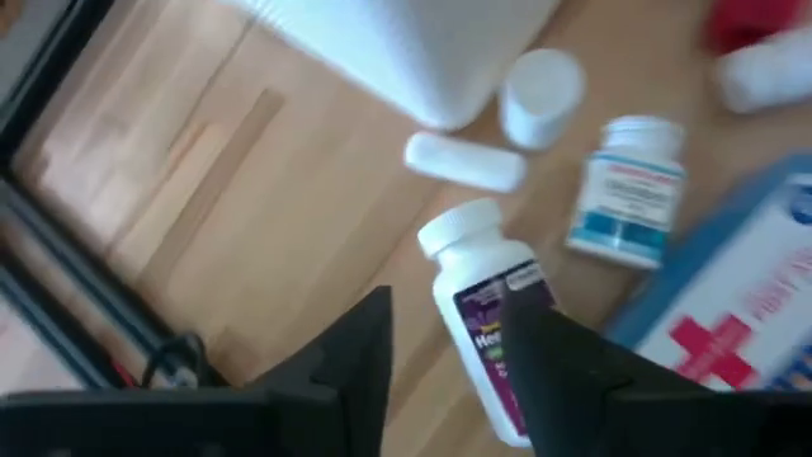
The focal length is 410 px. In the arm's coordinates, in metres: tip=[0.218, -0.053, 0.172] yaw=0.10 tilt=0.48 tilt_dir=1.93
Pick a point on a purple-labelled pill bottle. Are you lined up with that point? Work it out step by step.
Purple-labelled pill bottle: pixel (489, 316)
Spot straight below the gripper: (457, 292)
Gap right in the image: about 0.016 m
Gap up in the image: about -0.012 m
Image right, in the arm's axes = (cos(yaw), sin(yaw)) = (cos(0.10), sin(0.10)) = (0.995, 0.100)
Image up, in the arm's axes = (-sin(yaw), cos(yaw)) = (-0.100, 0.995)
Move = gap right * image right + gap up * image up = 0.016 * (0.995, 0.100) + (-0.012) * (-0.100, 0.995) = (0.017, -0.010) m
Goal = tip + move = (0.218, -0.053) + (0.017, -0.010) = (0.235, -0.063) m
Distance to move = sqrt(0.017^2 + (-0.010)^2) = 0.01972 m
Lined up (within 0.02 m)? 0.01972 < 0.02, so yes
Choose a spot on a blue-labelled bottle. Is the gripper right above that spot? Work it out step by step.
Blue-labelled bottle: pixel (624, 191)
Spot straight below the gripper: (457, 292)
Gap right in the image: about 0.093 m
Gap up in the image: about 0.056 m
Image right, in the arm's axes = (cos(yaw), sin(yaw)) = (cos(0.10), sin(0.10)) = (0.995, 0.100)
Image up, in the arm's axes = (-sin(yaw), cos(yaw)) = (-0.100, 0.995)
Move = gap right * image right + gap up * image up = 0.093 * (0.995, 0.100) + 0.056 * (-0.100, 0.995) = (0.087, 0.065) m
Goal = tip + move = (0.218, -0.053) + (0.087, 0.065) = (0.305, 0.012) m
Distance to move = sqrt(0.087^2 + 0.065^2) = 0.109 m
Lined up (within 0.02 m)? 0.109 >= 0.02, so no
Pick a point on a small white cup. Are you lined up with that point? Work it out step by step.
Small white cup: pixel (543, 94)
Spot straight below the gripper: (457, 292)
Gap right in the image: about 0.047 m
Gap up in the image: about 0.103 m
Image right, in the arm's axes = (cos(yaw), sin(yaw)) = (cos(0.10), sin(0.10)) = (0.995, 0.100)
Image up, in the arm's axes = (-sin(yaw), cos(yaw)) = (-0.100, 0.995)
Move = gap right * image right + gap up * image up = 0.047 * (0.995, 0.100) + 0.103 * (-0.100, 0.995) = (0.036, 0.107) m
Goal = tip + move = (0.218, -0.053) + (0.036, 0.107) = (0.254, 0.054) m
Distance to move = sqrt(0.036^2 + 0.107^2) = 0.113 m
Lined up (within 0.02 m)? 0.113 >= 0.02, so no
